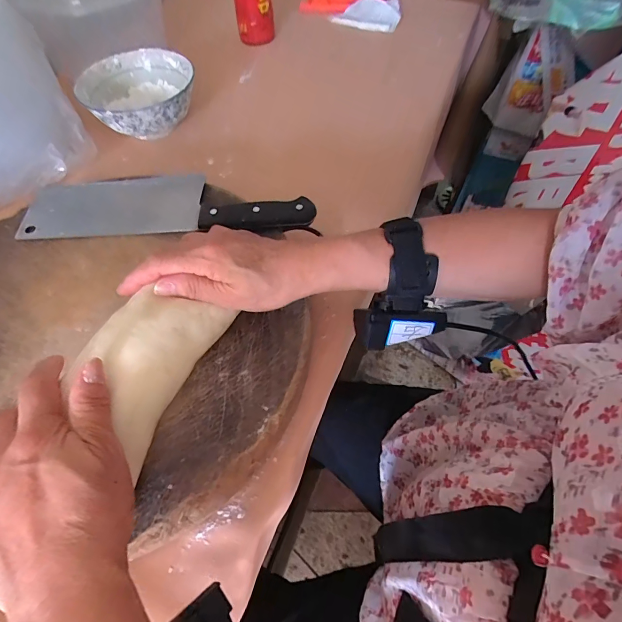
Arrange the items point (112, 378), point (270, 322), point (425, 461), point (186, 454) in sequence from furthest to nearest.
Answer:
point (425, 461) → point (270, 322) → point (186, 454) → point (112, 378)

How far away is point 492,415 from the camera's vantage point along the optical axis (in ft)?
1.127

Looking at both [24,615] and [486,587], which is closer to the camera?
[24,615]

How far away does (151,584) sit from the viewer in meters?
0.247

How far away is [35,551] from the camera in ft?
0.561

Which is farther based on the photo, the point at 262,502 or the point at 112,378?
the point at 262,502

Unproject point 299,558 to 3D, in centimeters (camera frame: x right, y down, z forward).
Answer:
(-2.7, 57.7, 86.4)

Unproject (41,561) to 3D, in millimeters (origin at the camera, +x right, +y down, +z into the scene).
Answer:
(-123, 114, 169)

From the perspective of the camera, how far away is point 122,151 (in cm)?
48.5

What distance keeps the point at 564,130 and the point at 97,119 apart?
2.241 feet

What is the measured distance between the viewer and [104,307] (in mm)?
321

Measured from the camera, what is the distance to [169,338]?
249mm

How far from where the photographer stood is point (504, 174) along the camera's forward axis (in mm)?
866

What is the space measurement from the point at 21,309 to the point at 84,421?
18.0 cm

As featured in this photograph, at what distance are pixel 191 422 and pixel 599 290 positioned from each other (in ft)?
0.927

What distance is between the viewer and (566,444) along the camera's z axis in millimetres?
216

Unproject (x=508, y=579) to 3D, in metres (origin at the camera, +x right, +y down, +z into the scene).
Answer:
(0.123, 0.167, 0.231)

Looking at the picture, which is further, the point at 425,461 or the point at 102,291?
the point at 425,461

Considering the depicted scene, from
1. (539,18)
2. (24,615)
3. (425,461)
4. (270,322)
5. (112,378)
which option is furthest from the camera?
(539,18)

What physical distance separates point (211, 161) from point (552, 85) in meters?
0.659

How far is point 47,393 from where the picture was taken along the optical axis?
217 millimetres

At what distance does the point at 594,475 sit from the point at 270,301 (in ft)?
0.717

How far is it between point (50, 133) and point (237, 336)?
14.56 inches
